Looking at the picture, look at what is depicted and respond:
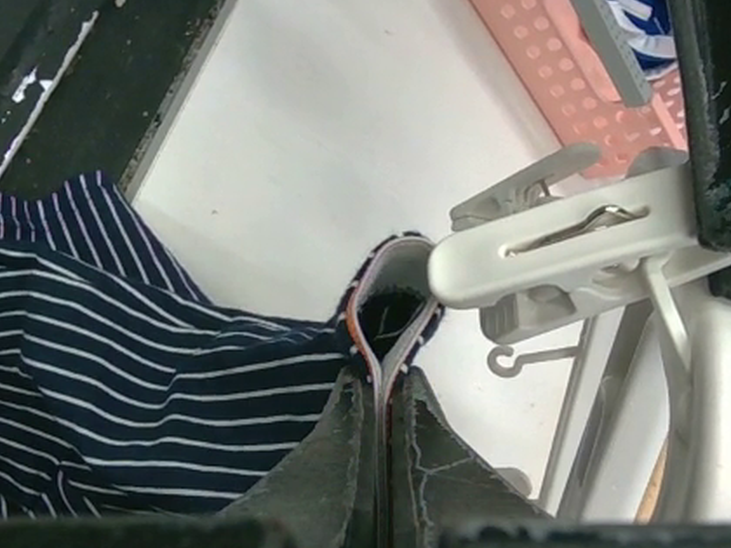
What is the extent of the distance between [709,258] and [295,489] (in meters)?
0.07

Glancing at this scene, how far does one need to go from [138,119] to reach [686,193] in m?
0.25

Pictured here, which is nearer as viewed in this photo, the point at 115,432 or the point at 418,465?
the point at 418,465

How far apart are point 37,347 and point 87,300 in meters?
0.02

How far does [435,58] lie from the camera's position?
431 millimetres

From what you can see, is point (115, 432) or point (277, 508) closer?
point (277, 508)

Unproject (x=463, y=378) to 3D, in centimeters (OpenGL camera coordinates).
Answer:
(5.5, -5.9, -41.9)

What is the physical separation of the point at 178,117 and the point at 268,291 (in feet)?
0.28

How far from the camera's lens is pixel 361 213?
1.261 feet

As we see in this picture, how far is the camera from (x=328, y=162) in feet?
1.23

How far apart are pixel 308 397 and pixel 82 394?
7.7cm

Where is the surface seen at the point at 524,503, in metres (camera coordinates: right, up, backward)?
(0.017, -0.024, -0.078)

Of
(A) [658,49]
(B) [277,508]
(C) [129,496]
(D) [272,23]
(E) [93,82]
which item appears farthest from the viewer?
(A) [658,49]

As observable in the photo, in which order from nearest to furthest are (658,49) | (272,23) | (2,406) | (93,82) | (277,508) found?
(277,508) → (2,406) → (93,82) → (272,23) → (658,49)

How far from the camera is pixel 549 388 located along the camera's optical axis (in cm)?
46.6

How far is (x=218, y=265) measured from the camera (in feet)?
1.08

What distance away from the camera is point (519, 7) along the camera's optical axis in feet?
1.41

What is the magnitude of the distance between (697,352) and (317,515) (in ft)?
0.23

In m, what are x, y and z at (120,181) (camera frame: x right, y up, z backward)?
(-0.099, 0.037, -0.309)

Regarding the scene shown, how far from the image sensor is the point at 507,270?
0.12 meters

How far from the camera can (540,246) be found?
0.400 feet

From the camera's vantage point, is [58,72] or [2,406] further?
[58,72]

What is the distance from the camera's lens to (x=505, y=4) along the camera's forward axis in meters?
0.43
